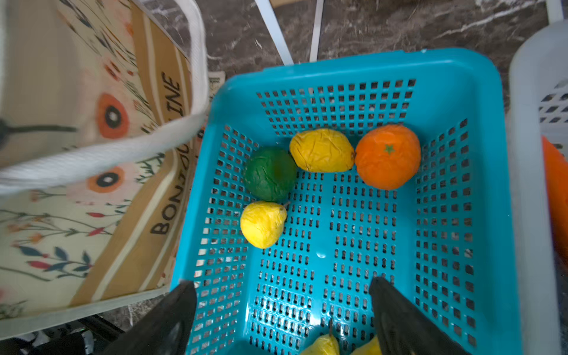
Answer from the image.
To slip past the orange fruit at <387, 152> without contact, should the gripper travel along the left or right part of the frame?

left

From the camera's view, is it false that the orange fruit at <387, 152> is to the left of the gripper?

yes

